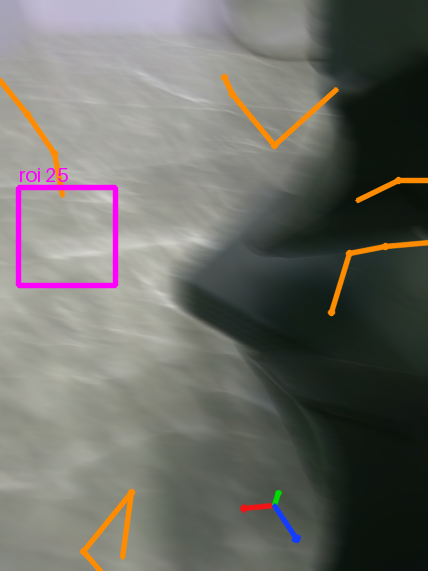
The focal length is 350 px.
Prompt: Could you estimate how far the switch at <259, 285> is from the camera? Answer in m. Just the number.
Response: 0.170

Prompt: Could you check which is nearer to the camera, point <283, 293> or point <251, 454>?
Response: point <251, 454>

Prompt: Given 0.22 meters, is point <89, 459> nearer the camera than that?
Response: yes

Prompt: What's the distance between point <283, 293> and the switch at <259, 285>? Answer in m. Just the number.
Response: 0.012

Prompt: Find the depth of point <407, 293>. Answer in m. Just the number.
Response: 0.163

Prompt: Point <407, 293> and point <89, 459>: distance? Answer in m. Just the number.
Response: 0.155

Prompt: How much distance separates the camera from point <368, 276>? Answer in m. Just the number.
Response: 0.170

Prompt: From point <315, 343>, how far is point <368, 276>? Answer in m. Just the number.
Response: 0.050

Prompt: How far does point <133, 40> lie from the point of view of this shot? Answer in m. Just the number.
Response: 0.594

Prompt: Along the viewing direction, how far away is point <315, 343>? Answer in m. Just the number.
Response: 0.146

